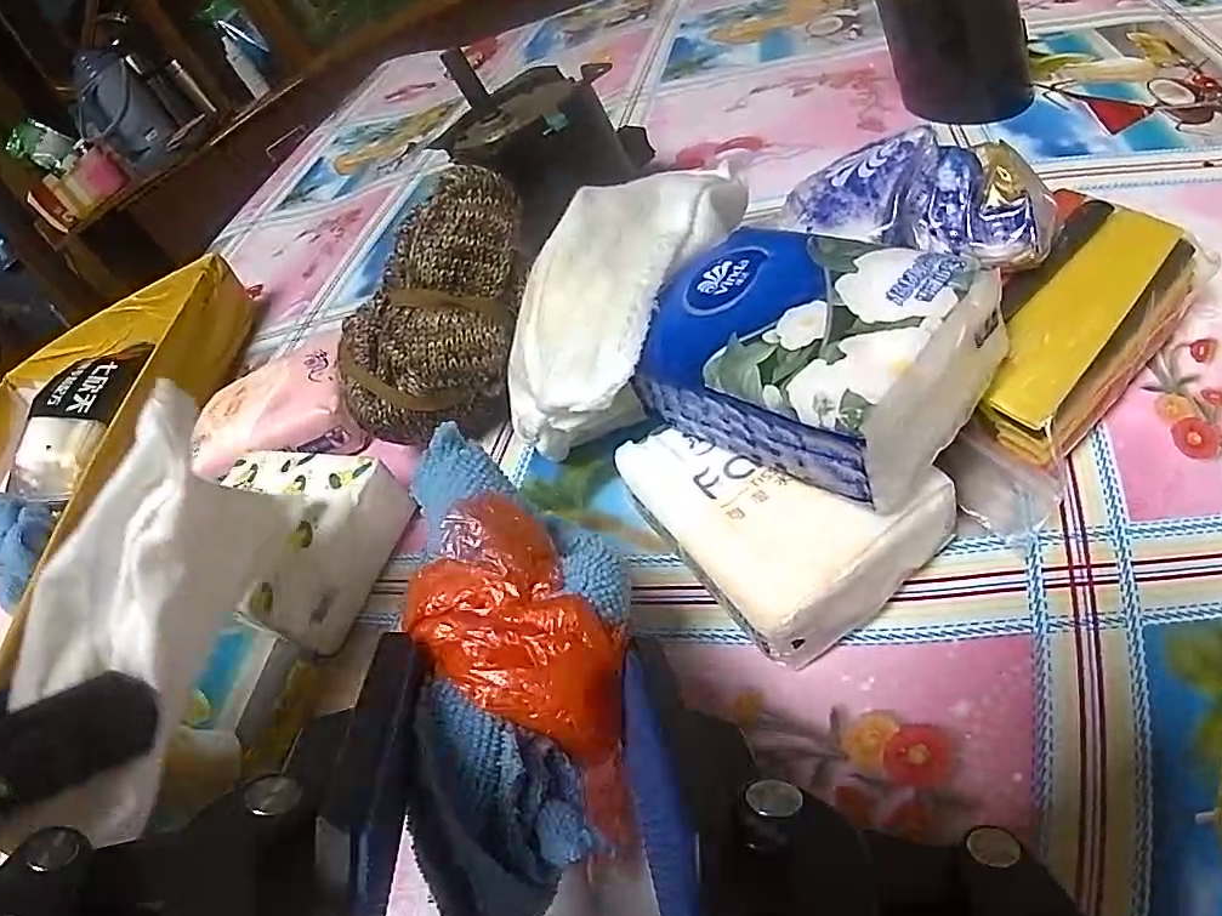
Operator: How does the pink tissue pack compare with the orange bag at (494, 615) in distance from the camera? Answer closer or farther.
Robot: farther
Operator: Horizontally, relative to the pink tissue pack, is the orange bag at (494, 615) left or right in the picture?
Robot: right
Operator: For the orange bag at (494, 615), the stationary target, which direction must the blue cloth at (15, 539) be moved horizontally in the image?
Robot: right
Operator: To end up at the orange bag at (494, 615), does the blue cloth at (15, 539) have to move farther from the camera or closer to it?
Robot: closer
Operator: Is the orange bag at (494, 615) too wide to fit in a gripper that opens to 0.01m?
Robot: yes
